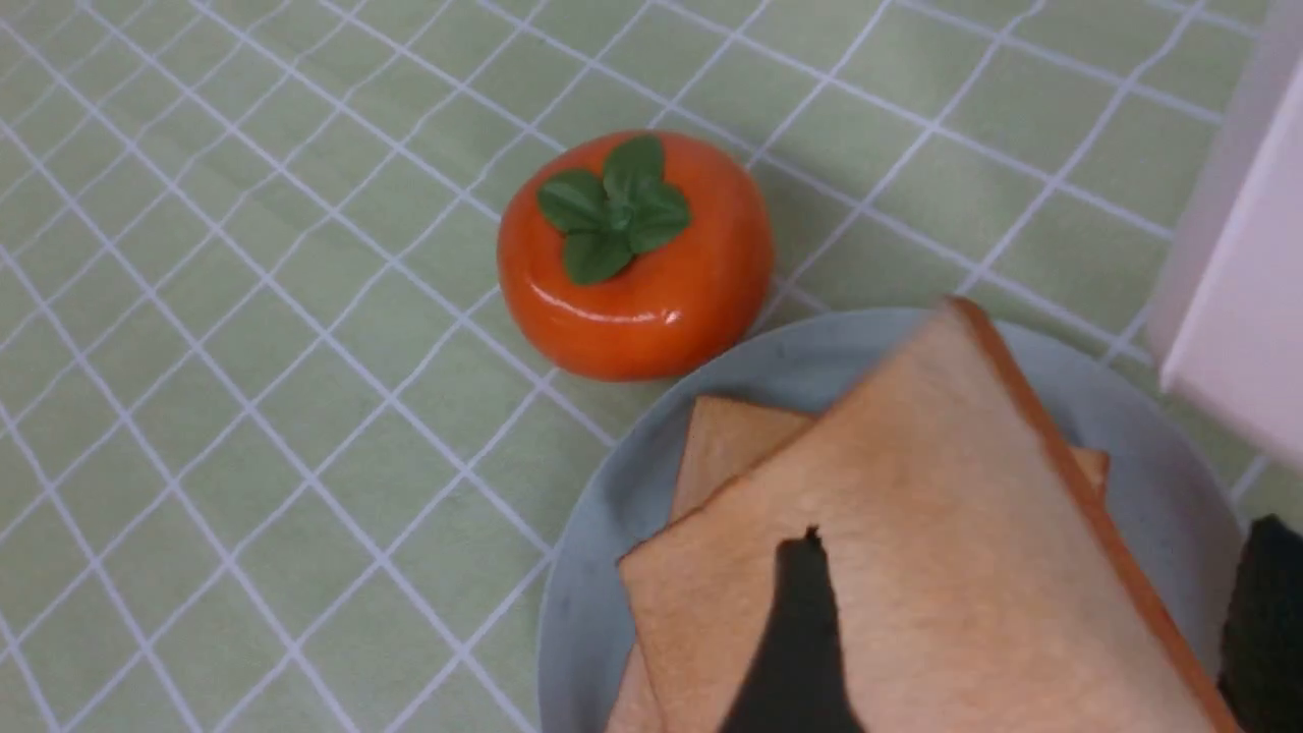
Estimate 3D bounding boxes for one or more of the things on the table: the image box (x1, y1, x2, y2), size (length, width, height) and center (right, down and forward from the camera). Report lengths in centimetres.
orange persimmon: [498, 130, 774, 381], [8.2, 6.8, 6.1], [-0.1, -2.9, 29.7] cm

